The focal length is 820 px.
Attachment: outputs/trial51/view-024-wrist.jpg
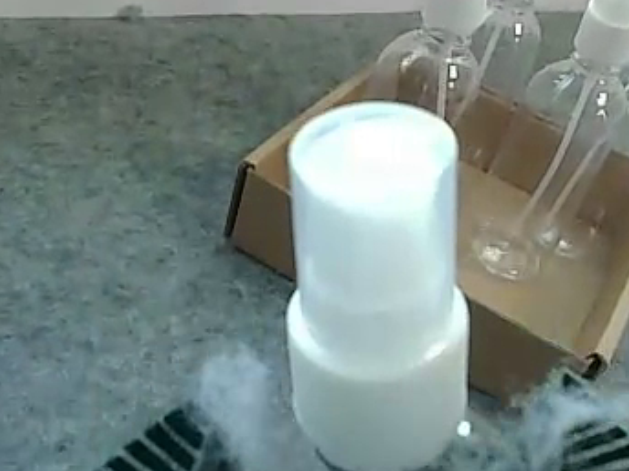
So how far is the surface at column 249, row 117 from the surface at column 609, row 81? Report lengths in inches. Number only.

7.0

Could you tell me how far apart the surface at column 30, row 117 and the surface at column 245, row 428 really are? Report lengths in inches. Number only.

11.9

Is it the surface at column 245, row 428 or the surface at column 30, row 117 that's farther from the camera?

surface at column 30, row 117

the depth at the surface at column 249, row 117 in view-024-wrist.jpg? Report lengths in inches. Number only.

16.6

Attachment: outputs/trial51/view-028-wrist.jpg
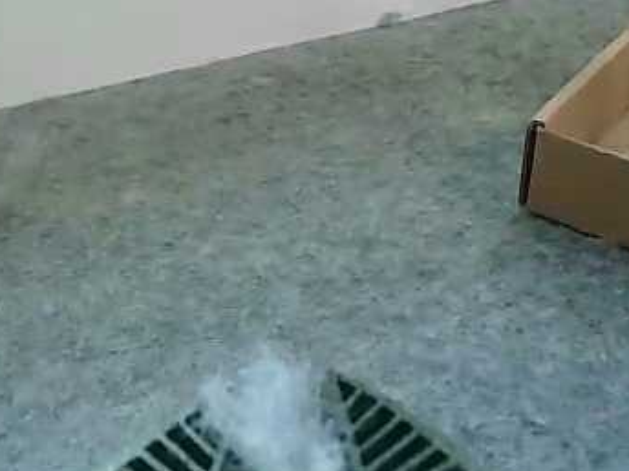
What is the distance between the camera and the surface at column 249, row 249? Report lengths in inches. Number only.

13.1

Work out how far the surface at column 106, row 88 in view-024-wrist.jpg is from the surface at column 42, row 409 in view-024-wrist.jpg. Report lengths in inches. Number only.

7.9

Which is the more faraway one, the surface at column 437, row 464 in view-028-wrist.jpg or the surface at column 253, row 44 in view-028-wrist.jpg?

surface at column 253, row 44 in view-028-wrist.jpg

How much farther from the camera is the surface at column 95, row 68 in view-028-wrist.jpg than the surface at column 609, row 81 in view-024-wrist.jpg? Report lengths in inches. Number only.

4.8

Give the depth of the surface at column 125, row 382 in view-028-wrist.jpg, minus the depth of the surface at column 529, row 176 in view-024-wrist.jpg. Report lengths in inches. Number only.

-5.4

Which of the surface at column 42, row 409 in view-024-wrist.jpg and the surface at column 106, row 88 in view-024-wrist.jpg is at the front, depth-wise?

surface at column 42, row 409 in view-024-wrist.jpg

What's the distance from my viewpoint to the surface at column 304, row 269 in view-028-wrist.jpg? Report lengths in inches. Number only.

12.6

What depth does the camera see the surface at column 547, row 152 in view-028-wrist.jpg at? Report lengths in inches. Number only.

12.4

